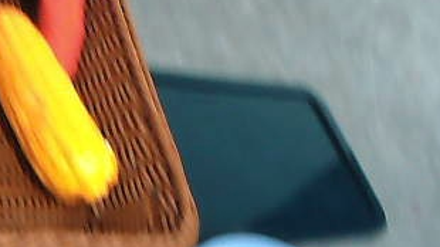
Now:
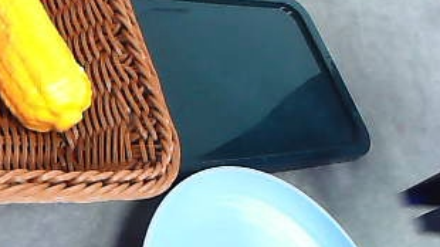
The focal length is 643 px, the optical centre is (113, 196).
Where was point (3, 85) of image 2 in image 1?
[37, 160]
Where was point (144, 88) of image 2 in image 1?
[166, 164]
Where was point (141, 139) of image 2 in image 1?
[160, 210]
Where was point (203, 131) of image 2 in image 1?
[223, 205]
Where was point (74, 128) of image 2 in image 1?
[100, 200]
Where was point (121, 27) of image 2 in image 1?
[146, 111]
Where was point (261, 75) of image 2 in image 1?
[279, 158]
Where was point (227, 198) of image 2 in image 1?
out of view
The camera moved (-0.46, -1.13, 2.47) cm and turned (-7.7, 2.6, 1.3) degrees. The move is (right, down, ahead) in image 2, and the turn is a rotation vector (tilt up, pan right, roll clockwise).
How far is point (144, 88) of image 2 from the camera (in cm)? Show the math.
In image 1: (166, 164)
Lens distortion: small
Corrected for the turn = (166, 164) rotated by (7.7, -2.6, -1.3) degrees = (136, 76)
Parallax in y = 76 - 88 = -12 px
Pixels from centre = 76 - 196 = -120 px
Depth = (focal length × move down - pixels from centre × move ahead) / parallax = (643 × (-1.13) - (-120) × 2.47) / (-12) = (-726.59 - (-296.4)) / (-12) = -430.19 / (-12) = 35.8 cm
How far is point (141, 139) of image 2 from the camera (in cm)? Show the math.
In image 1: (160, 210)
Lens distortion: small
Corrected for the turn = (160, 210) rotated by (7.7, -2.6, -1.3) degrees = (130, 123)
Parallax in y = 123 - 139 = -16 px
Pixels from centre = 123 - 196 = -73 px
Depth = (focal length × move down - pixels from centre × move ahead) / parallax = (643 × (-1.13) - (-73) × 2.47) / (-16) = (-726.59 - (-180.31)) / (-16) = -546.28 / (-16) = 34.1 cm
